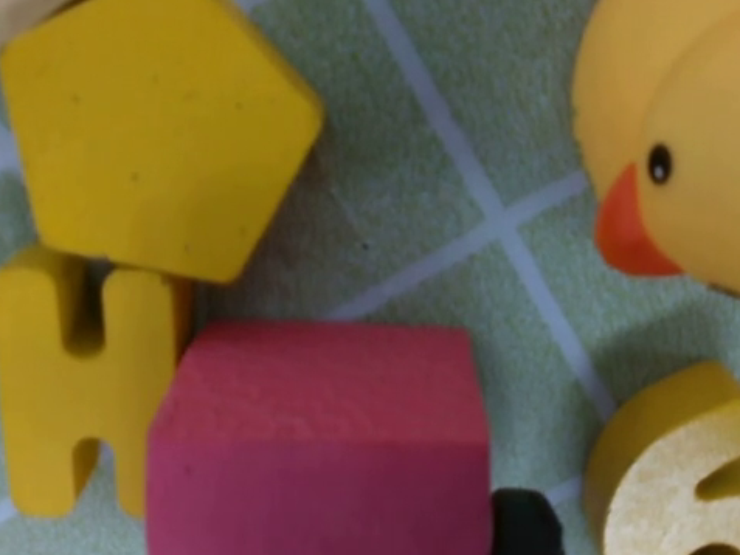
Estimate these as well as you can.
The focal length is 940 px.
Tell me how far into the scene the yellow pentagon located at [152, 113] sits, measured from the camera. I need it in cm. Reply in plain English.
The photo places the yellow pentagon located at [152, 113] at a depth of 10.2 cm.
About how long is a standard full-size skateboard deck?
A standard skateboard deck is about 80 centimetres long.
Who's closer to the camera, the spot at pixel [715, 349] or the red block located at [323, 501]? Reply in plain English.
Looking at the spot at pixel [715, 349] and the red block located at [323, 501], what sits nearer the lens is the red block located at [323, 501].
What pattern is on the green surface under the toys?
It has pale lines that cross each other.
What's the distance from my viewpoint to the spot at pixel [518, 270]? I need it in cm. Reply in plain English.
From the lens, the spot at pixel [518, 270] is about 12.0 cm away.
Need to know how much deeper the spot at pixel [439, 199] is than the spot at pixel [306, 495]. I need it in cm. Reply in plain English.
Taking the spot at pixel [306, 495] as the reference, the spot at pixel [439, 199] is farther away by 2.7 cm.
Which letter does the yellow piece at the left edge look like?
It looks like the letter H.
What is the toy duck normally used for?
Playing with, often at bath time
